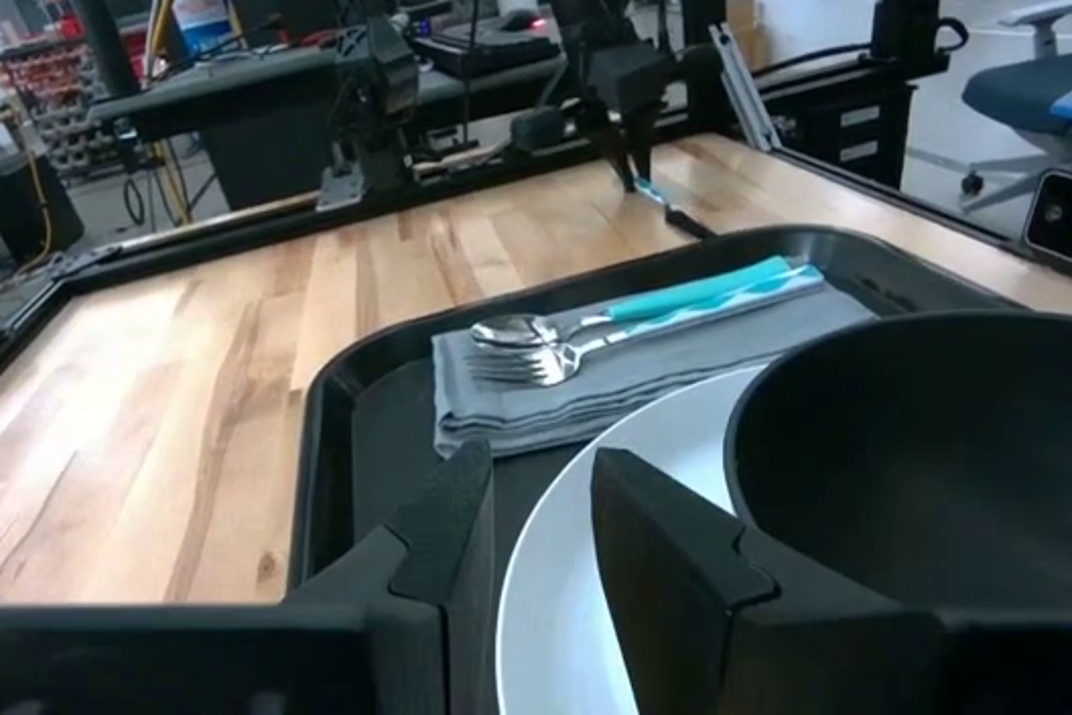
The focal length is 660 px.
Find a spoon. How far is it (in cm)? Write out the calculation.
Pixel: (514, 330)
Edges: (475, 341), (773, 277)
Size in pixels = sqrt((773 - 475)^2 + (341 - 277)^2) = 305 px
True size ≈ 18.9 cm
Depth = focal length * true size / size in pixels = 660 * 18.9 / 305 = 40.9 cm
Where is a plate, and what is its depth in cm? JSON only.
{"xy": [561, 667], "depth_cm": 21.0}
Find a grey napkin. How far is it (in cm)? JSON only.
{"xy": [528, 419], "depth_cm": 33.8}
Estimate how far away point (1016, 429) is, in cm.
21.1
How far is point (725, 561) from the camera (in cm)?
6.6
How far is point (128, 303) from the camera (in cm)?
62.2
